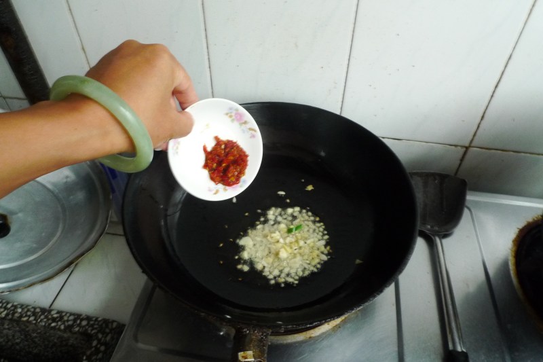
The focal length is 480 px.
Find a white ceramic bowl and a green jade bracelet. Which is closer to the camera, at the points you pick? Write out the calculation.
White ceramic bowl: at (204, 134), depth: about 46.7 cm
Green jade bracelet: at (119, 113), depth: about 31.7 cm
Compare the depths: 31.7 < 46.7
Closer: green jade bracelet
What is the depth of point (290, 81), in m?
0.479
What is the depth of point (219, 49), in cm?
46.2
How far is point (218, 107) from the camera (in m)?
0.455
